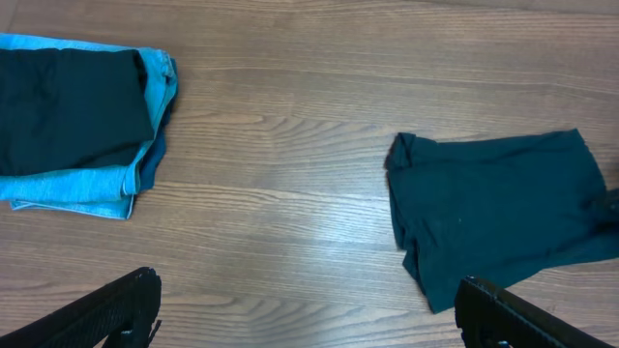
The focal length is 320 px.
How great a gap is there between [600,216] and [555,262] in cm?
10.5

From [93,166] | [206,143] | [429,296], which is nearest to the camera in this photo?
[93,166]

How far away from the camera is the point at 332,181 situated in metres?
0.498

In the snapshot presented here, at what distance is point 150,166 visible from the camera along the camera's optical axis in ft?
1.569

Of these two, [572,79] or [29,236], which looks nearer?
[29,236]

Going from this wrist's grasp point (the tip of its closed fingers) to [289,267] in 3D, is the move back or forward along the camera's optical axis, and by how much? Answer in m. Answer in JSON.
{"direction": "forward", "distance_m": 0.371}

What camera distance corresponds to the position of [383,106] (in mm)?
529

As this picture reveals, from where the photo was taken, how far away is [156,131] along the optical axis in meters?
0.440

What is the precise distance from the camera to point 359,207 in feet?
1.601

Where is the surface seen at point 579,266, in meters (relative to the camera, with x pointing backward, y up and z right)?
(-0.471, -0.139, 0.408)

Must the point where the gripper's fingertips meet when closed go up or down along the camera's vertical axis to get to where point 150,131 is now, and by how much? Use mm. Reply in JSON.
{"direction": "up", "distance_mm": 90}

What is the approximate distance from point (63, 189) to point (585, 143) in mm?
804

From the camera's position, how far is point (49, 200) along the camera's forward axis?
42.8 cm

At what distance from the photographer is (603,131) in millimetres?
523

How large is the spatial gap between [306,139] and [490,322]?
0.449 meters

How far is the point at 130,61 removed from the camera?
15.72 inches

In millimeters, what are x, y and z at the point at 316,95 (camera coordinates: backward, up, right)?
(-533, 135, 10)

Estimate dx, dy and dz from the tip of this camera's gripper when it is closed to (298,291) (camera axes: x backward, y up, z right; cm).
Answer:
(-36.2, -13.7, -1.7)

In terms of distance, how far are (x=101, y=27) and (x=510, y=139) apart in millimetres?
738

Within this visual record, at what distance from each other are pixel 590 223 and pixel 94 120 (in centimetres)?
72.4

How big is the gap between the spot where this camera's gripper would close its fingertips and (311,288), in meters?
0.387

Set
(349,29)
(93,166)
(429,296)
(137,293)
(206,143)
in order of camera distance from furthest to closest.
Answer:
(349,29) → (206,143) → (429,296) → (93,166) → (137,293)

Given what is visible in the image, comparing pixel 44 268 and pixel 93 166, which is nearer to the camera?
pixel 93 166

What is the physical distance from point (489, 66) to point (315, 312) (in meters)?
0.508

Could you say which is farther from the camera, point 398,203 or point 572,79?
point 572,79

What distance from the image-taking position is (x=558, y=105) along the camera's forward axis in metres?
0.533

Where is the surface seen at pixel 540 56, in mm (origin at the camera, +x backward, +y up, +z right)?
(-556, 211, 410)
